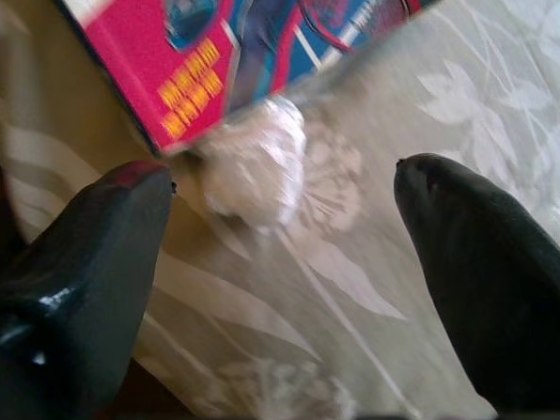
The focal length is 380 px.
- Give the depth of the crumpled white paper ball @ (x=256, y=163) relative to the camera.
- 13.2 cm
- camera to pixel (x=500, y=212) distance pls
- 6.8 cm
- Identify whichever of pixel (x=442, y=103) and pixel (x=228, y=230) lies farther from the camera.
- pixel (x=442, y=103)
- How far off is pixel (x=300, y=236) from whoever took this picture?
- 16.1 cm
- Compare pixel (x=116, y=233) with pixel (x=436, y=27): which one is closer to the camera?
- pixel (x=116, y=233)
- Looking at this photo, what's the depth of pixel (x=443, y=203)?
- 8.0 cm
